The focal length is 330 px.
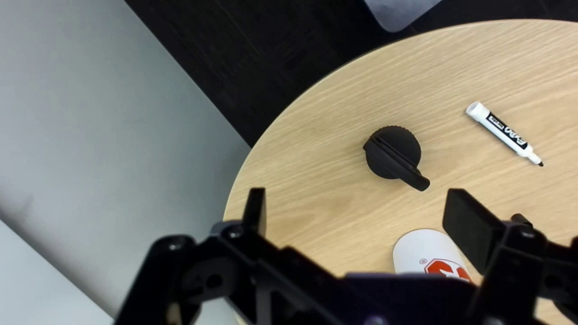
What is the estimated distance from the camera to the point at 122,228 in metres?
0.614

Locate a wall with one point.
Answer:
(103, 112)

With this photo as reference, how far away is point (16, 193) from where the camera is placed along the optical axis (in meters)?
0.507

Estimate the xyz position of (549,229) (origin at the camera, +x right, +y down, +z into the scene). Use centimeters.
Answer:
(35.2, 8.9, 45.1)

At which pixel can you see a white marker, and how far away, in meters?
[503, 130], 0.396 meters

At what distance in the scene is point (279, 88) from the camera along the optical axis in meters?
1.093

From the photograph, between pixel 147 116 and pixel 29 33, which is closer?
pixel 29 33

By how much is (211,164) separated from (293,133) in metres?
0.566

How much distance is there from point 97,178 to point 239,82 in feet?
1.957

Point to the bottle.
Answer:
[419,250]

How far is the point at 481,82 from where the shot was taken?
39.0 cm

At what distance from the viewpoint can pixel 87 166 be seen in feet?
2.060

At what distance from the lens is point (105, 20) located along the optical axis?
0.926m

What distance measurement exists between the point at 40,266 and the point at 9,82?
34.5cm

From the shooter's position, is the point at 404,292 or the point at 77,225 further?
the point at 77,225

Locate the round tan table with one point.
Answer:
(311,135)

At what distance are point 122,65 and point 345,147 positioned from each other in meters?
0.720

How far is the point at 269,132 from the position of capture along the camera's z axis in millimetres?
444

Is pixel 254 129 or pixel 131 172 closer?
pixel 131 172

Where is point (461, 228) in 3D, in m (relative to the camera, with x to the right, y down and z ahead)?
(0.073, 0.028, 0.142)

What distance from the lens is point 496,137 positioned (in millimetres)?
412
